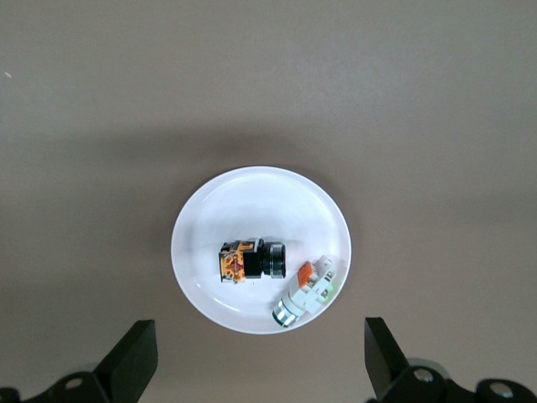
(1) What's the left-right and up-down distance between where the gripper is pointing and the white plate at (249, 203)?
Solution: The gripper is lined up with the white plate once it moves 2.2 cm left and 2.8 cm up.
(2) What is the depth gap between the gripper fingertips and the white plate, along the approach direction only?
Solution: The remaining forward travel before the fingers are even with the white plate is 20.8 cm.
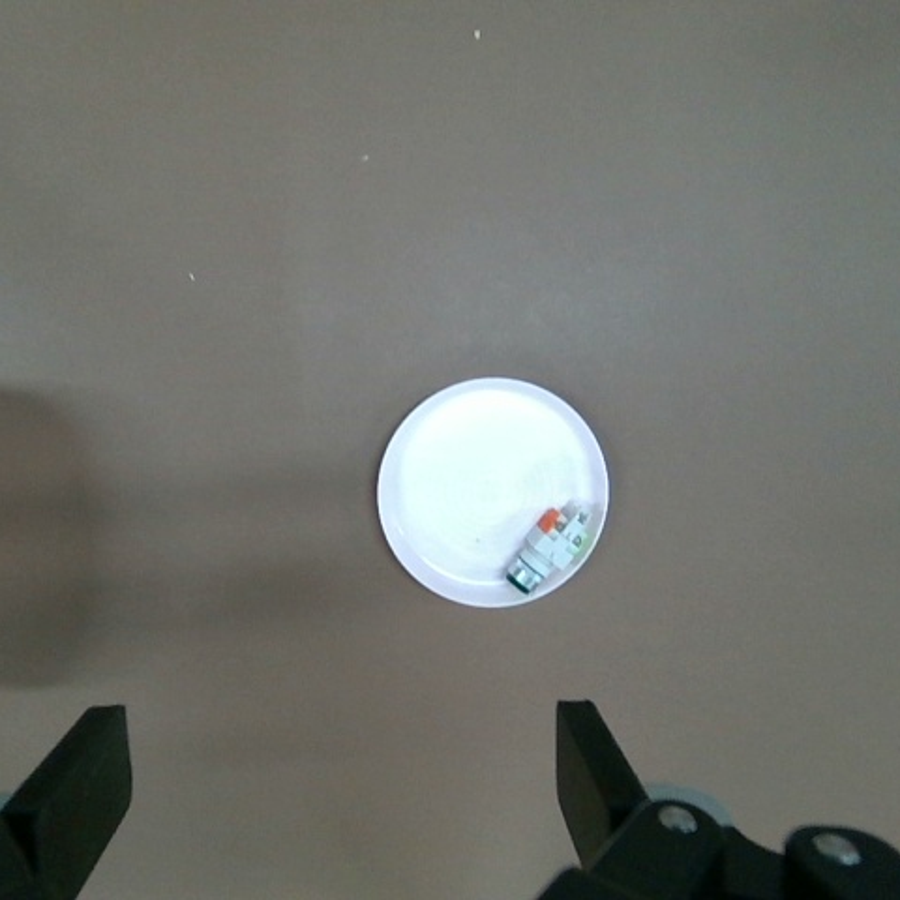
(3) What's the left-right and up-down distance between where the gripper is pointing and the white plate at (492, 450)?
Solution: The gripper is lined up with the white plate once it moves 9.8 cm right and 1.1 cm up.
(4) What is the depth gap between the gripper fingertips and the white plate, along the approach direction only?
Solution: The remaining forward travel before the fingers are even with the white plate is 43.2 cm.
